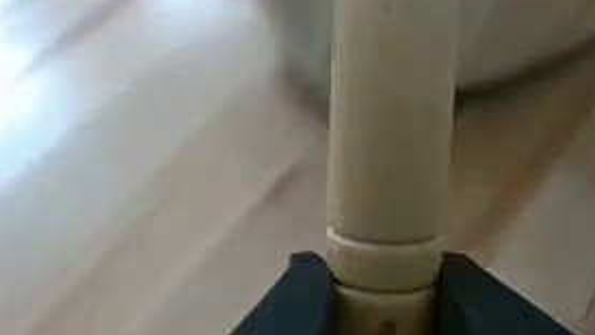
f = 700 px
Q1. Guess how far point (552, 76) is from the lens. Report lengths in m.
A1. about 0.316 meters

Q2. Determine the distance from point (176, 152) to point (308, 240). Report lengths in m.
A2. about 0.073 meters

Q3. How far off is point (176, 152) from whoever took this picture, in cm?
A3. about 29.8 centimeters

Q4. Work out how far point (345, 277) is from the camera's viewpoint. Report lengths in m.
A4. about 0.101 meters

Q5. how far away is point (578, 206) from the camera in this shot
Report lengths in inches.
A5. about 10.6 inches

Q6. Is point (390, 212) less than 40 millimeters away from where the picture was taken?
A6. nope

